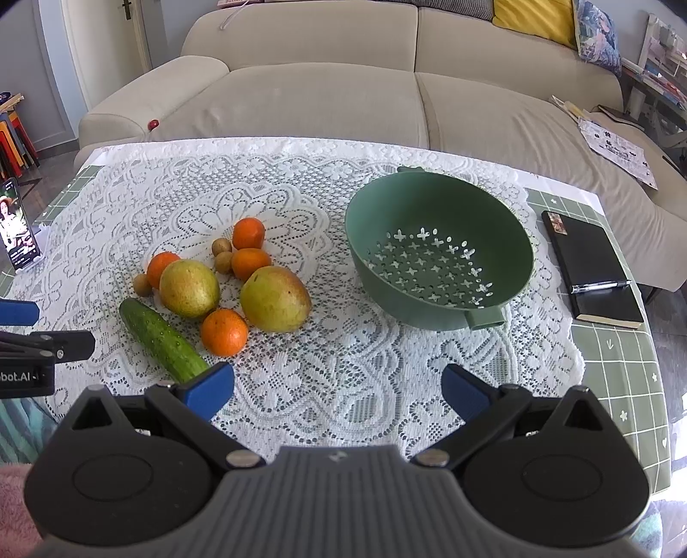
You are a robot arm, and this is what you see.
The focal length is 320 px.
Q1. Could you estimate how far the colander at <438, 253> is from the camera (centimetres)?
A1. 38.9 cm

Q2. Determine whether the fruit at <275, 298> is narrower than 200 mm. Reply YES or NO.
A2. YES

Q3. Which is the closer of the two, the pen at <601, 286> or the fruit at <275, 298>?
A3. the fruit

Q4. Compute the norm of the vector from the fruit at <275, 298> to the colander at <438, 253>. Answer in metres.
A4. 0.216 m

